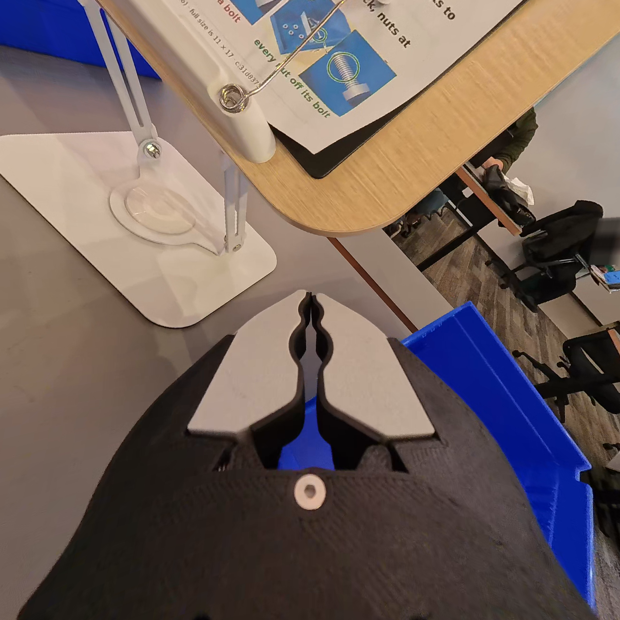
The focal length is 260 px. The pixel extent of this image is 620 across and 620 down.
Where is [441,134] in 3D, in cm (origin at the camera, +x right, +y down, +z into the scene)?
(6.2, -8.2, 12.1)

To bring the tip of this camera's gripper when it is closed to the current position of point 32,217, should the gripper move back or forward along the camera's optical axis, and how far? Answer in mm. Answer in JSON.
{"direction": "forward", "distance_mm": 62}

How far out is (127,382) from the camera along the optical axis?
0.188 m

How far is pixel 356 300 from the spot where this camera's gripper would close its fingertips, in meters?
0.242

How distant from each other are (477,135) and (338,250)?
0.295m

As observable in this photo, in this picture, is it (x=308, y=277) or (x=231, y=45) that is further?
(x=308, y=277)

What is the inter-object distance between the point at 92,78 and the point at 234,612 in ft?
1.616

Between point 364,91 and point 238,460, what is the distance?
0.154 m

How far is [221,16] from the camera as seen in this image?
12.4cm

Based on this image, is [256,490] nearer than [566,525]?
Yes

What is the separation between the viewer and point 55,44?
29.0 cm

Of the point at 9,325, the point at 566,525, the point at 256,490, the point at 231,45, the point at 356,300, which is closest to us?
the point at 256,490

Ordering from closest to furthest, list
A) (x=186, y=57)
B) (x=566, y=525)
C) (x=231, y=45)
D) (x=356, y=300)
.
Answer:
(x=186, y=57) → (x=231, y=45) → (x=566, y=525) → (x=356, y=300)

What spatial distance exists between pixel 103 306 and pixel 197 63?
18.1cm

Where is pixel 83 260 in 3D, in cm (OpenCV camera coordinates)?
(-18.4, -4.0, 21.2)

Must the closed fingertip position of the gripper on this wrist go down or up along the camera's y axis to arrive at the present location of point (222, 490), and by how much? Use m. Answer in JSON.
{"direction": "down", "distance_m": 0.043}

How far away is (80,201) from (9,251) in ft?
0.231

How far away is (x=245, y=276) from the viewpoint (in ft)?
0.941

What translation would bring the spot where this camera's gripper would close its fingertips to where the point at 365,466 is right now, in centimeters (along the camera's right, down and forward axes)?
(1.2, 4.2, -8.8)

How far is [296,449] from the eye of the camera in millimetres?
226

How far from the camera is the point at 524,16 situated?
0.120m

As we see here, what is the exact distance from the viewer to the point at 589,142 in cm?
287.8

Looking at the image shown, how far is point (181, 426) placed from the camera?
0.065 meters

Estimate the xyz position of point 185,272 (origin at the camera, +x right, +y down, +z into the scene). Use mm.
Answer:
(-120, -36, 251)

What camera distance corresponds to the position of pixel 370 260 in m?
0.451

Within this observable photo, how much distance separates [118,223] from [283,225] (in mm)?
196

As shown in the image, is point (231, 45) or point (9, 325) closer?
point (231, 45)
